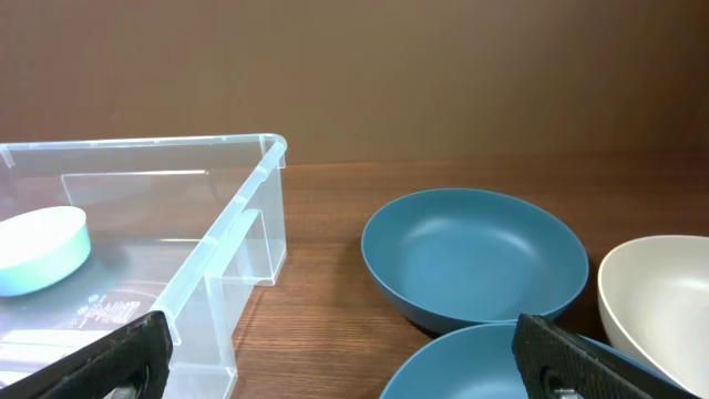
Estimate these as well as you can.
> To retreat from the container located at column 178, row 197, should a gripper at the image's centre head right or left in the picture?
Right
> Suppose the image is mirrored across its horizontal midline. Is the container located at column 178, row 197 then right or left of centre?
Left
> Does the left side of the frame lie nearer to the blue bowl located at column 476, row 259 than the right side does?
No
